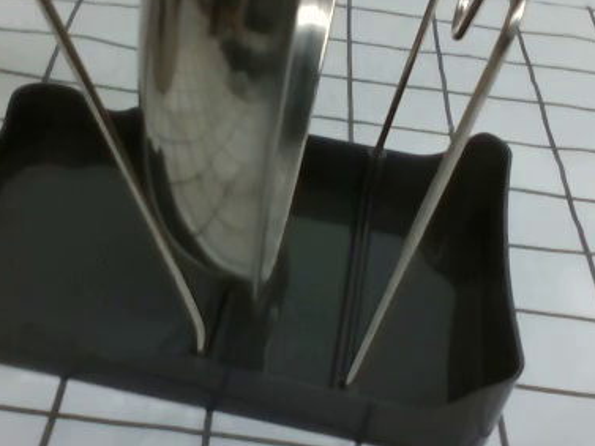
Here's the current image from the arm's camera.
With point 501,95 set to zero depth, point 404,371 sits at -17 centimetres.
